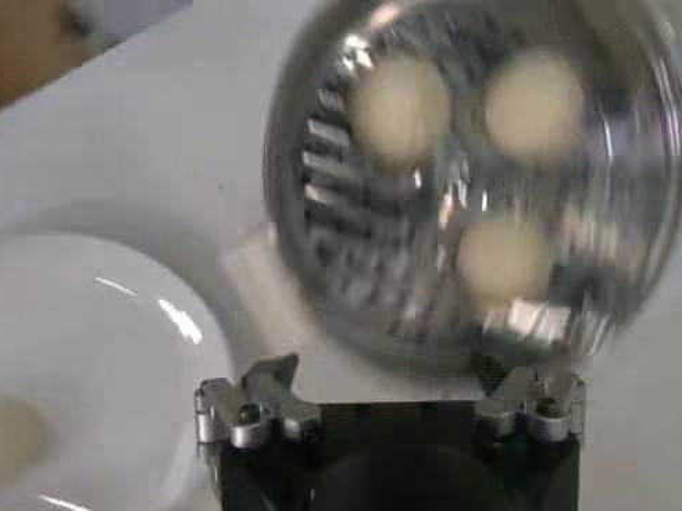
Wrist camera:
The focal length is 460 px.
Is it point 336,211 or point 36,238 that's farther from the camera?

point 36,238

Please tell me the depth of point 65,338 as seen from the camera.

47.6 centimeters

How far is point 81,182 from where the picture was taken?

46.4 centimeters

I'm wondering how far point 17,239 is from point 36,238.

2.6 centimeters

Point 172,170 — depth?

47.3 centimeters

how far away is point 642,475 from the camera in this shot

57.0 centimeters

